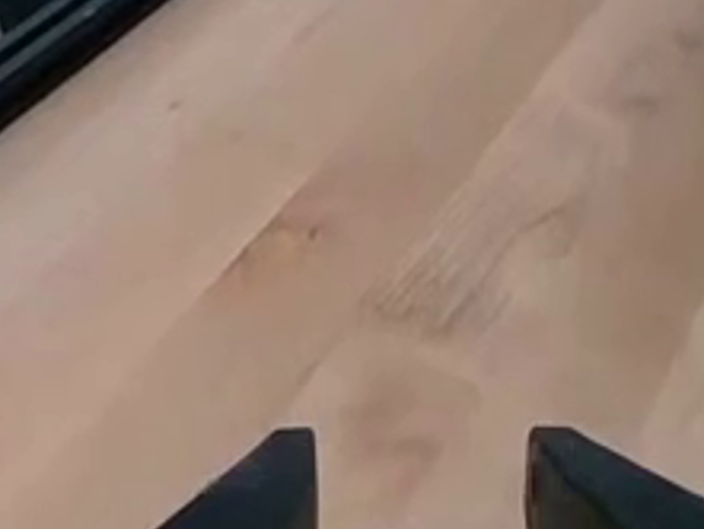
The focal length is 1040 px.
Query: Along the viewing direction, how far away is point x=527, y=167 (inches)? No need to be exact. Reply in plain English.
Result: The camera is 15 inches from point x=527, y=167.
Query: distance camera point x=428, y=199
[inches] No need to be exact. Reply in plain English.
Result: Looks like 15 inches.
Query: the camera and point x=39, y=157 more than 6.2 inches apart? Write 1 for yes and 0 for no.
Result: 1
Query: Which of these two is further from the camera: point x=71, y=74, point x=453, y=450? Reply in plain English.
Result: I think point x=71, y=74.
